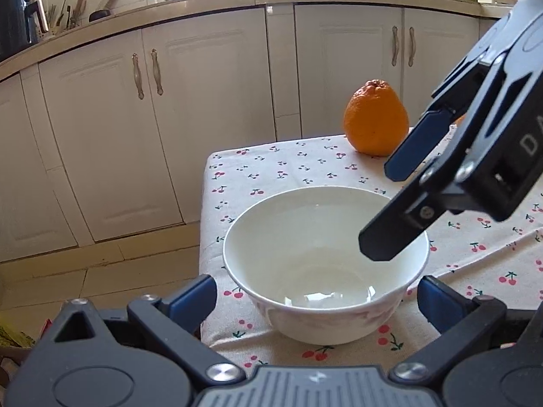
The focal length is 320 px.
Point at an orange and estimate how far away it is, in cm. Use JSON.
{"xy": [376, 120], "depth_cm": 35.6}
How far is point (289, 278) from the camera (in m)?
0.194
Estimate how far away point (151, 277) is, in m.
0.989
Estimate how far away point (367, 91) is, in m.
0.355
